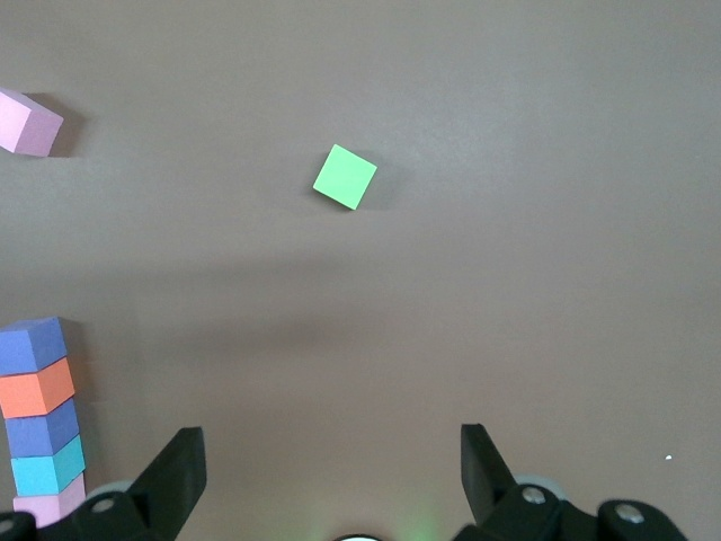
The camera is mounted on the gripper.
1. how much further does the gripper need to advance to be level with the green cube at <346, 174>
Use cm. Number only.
39.8
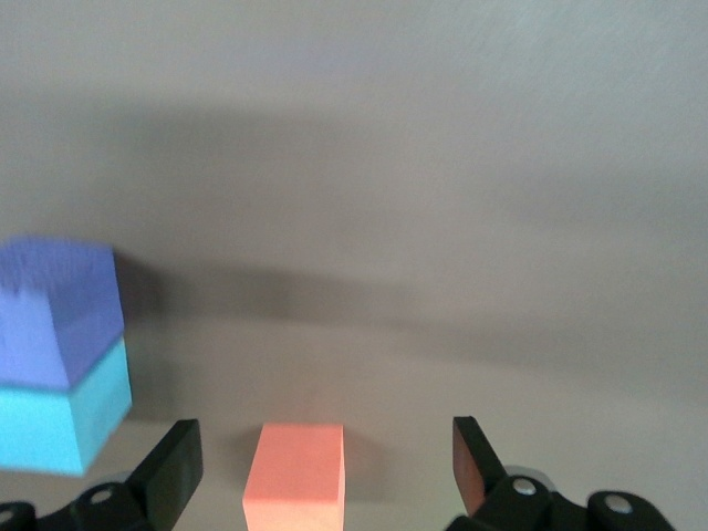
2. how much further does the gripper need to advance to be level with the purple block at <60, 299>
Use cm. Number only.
5.3
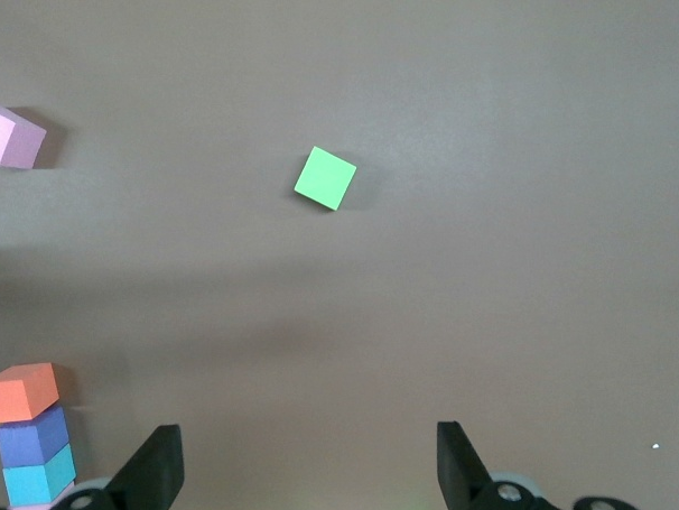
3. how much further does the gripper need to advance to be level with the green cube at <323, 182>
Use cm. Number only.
40.4
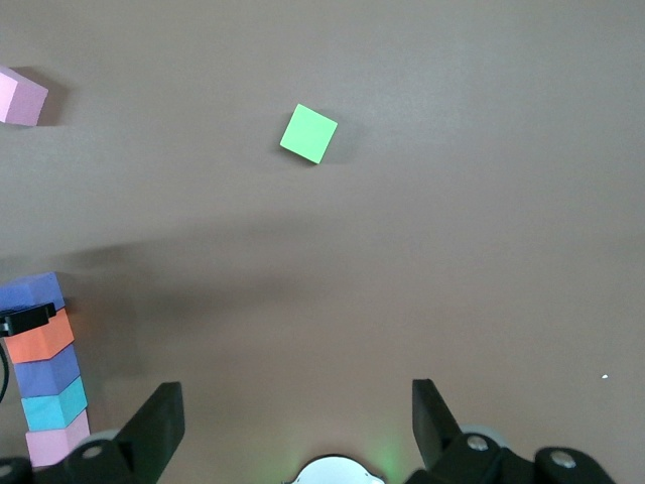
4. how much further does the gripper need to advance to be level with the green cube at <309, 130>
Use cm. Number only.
39.1
